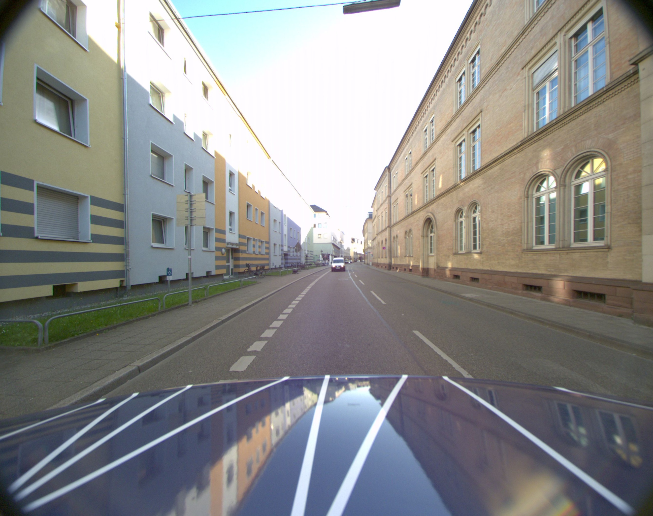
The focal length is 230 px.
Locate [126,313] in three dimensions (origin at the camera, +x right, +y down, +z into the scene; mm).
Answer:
(-5601, 1460, 6390)

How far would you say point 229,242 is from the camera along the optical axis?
1546cm

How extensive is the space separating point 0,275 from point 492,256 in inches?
615

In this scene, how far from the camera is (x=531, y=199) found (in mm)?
8550

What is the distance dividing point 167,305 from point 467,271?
45.5 feet

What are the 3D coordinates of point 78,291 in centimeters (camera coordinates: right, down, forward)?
(-695, 85, 641)

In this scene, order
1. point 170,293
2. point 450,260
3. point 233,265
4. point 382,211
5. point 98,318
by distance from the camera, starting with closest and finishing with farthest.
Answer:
1. point 98,318
2. point 170,293
3. point 450,260
4. point 233,265
5. point 382,211

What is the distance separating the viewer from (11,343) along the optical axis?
4.08 m

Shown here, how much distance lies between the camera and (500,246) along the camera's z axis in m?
10.0

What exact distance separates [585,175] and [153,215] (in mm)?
14749

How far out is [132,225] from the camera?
8.14 metres

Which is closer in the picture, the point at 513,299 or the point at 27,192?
the point at 27,192

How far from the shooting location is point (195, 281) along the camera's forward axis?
1200cm

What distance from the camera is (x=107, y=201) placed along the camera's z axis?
23.9 ft

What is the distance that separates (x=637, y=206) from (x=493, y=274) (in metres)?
5.47

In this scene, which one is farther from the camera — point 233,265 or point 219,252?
point 233,265

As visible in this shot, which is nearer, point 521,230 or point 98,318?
point 98,318

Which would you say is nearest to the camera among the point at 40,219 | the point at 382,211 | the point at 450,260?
the point at 40,219

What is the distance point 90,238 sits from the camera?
22.0ft

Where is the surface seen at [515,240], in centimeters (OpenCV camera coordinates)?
(753, -78, 918)

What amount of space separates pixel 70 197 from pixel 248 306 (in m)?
5.63

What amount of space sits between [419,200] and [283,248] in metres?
16.6

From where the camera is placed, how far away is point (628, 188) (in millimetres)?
5574
